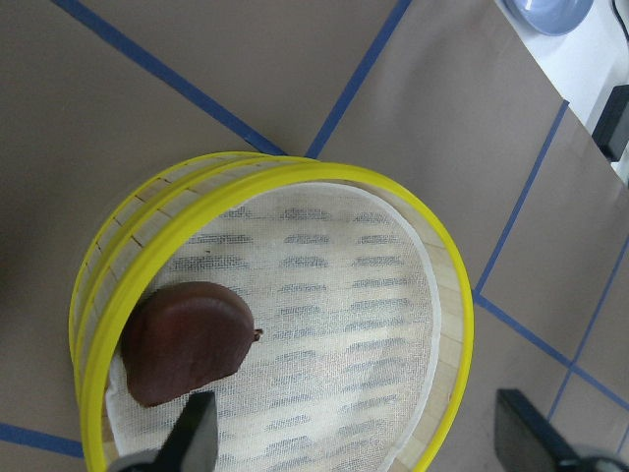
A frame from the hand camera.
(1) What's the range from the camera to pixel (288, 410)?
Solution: 26.9 cm
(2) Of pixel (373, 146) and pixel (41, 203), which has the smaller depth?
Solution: Pixel (41, 203)
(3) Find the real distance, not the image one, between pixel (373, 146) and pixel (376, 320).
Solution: 15.3 cm
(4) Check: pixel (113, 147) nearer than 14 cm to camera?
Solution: No
